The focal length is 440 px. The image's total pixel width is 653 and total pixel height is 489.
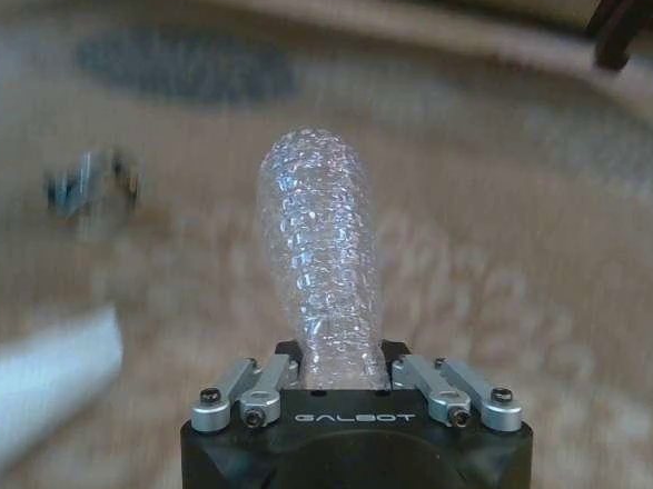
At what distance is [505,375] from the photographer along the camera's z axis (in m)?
0.35

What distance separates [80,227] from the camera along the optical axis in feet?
1.29

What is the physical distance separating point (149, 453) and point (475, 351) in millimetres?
260

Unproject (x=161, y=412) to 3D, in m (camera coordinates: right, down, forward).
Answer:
(-0.105, 0.108, 0.273)

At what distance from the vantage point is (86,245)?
1.238ft

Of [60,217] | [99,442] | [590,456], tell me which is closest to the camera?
[99,442]

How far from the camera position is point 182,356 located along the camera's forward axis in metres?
0.31

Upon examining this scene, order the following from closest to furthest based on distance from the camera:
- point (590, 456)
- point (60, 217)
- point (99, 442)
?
point (99, 442)
point (590, 456)
point (60, 217)

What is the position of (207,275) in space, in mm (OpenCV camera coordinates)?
(-103, 27, 379)

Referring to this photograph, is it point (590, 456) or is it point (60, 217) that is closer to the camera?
point (590, 456)

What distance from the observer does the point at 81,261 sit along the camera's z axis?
1.189 feet

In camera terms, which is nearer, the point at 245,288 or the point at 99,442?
the point at 99,442

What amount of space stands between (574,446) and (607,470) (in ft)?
0.08

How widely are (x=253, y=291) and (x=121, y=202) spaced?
0.555ft

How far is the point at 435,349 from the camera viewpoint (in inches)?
14.24

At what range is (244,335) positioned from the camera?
0.33 meters

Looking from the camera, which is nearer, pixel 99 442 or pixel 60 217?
pixel 99 442

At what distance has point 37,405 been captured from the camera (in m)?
0.25

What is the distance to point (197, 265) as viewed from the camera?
0.39 m

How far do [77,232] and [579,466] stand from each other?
0.44 m

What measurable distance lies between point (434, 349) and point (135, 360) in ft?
0.76

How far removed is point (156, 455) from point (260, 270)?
0.18 metres

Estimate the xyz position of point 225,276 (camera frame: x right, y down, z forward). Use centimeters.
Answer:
(-8.8, 2.8, 38.2)
